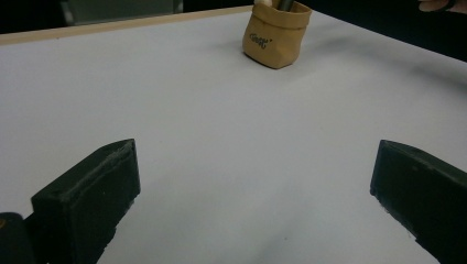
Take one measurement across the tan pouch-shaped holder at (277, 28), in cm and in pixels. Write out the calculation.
Actual size ≈ 7.6 cm
Edges: (248, 24), (301, 39)
Size in the image = √((301 - 248)² + (39 - 24)²) = 55 px
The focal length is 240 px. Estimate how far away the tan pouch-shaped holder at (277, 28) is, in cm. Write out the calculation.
Depth = focal length · actual size / size in the image = 240 · 7.6 / 55 = 33.2 cm
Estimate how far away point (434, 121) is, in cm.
30.1
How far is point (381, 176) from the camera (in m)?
0.082
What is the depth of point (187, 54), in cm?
34.0
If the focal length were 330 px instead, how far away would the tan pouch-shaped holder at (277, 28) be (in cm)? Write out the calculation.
Depth = focal length · actual size / size in the image = 330 · 7.6 / 55 = 45.6 cm
